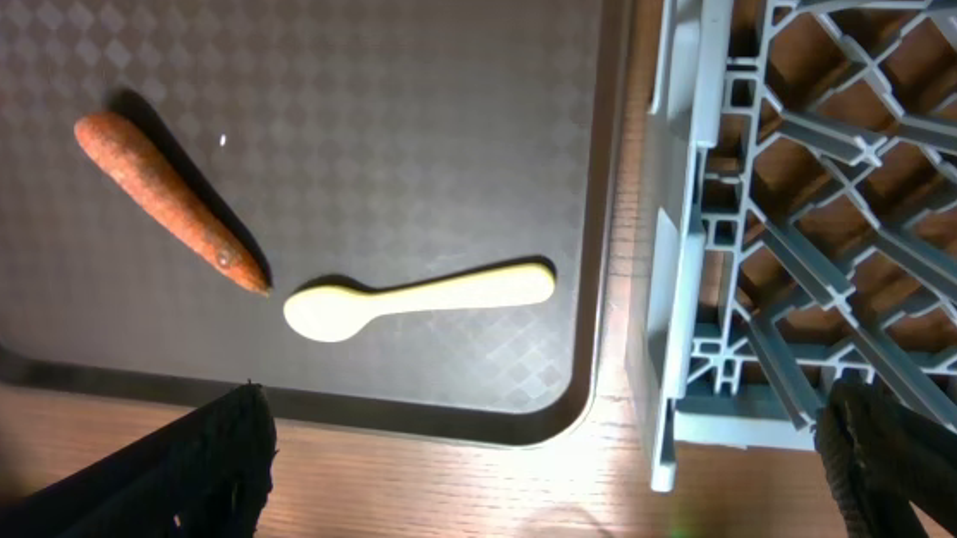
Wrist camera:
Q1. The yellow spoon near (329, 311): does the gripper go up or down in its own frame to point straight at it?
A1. down

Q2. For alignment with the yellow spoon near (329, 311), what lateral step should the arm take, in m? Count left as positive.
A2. 0.120

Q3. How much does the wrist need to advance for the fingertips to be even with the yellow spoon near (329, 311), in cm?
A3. 19.8

